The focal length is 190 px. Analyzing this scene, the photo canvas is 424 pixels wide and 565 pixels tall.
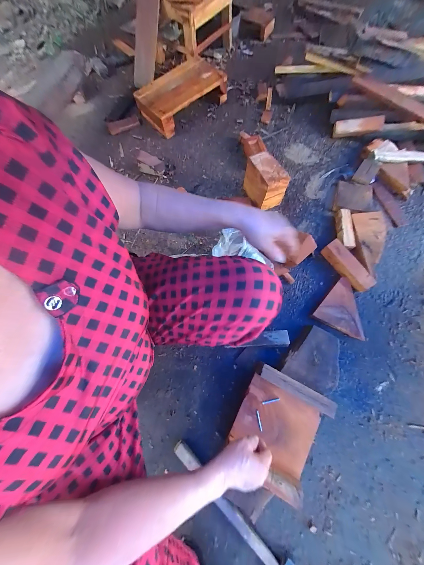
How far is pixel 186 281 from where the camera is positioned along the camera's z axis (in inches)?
11.32

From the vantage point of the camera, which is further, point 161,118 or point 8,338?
point 161,118

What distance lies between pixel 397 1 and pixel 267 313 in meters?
2.379

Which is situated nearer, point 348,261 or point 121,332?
point 121,332

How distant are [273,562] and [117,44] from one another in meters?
2.384

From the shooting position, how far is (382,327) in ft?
2.090

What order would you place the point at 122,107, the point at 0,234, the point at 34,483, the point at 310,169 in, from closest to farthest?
the point at 0,234, the point at 34,483, the point at 310,169, the point at 122,107

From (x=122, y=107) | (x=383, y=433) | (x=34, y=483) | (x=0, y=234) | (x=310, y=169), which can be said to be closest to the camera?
(x=0, y=234)

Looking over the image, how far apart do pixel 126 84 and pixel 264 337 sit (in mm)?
1525

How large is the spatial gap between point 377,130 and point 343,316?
0.848 meters

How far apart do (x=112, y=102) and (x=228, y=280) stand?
1.421 meters

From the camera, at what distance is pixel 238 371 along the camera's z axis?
0.603m

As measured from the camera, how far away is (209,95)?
941 millimetres

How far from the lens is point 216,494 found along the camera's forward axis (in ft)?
1.003

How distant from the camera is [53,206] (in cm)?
16.5

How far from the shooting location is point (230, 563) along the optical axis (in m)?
0.493

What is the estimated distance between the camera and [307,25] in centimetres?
121.9

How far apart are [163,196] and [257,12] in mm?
1791

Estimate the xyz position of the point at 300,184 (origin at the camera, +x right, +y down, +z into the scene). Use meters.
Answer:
(0.369, -0.406, 0.808)

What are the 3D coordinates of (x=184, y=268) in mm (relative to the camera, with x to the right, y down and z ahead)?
(-41, -21, 297)

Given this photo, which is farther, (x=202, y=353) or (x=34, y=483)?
(x=202, y=353)

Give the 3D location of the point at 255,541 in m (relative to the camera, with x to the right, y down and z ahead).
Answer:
(0.109, 0.651, 0.488)

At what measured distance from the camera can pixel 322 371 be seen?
1.833 feet
